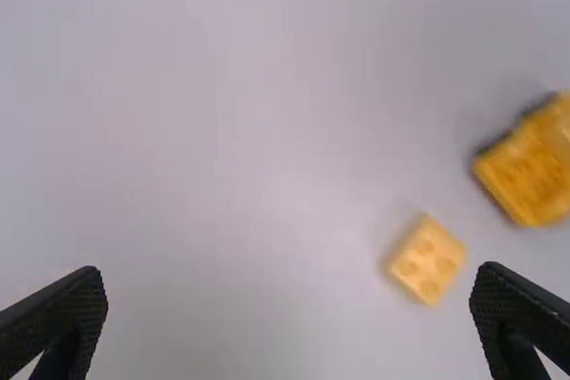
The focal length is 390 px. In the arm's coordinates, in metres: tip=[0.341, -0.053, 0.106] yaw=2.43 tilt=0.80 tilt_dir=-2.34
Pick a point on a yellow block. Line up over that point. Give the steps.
Yellow block: pixel (429, 261)
Where the gripper would land: (275, 286)
Error right in the image ≈ 0.089 m
Error up in the image ≈ 0.013 m
Image right, in the arm's axes = (cos(yaw), sin(yaw)) = (cos(2.43), sin(2.43)) = (-0.757, 0.653)
Image up, in the arm's axes = (-sin(yaw), cos(yaw)) = (-0.653, -0.757)
Move = error right * image right + error up * image up = 0.089 * (-0.757, 0.653) + 0.013 * (-0.653, -0.757) = (-0.076, 0.048) m
Target = tip + move = (0.341, -0.053) + (-0.076, 0.048) = (0.265, -0.005) m
Length of the move = sqrt((-0.076)^2 + 0.048^2) = 0.090 m
Lined up already (within 0.02 m)? 0.090 >= 0.02, so no
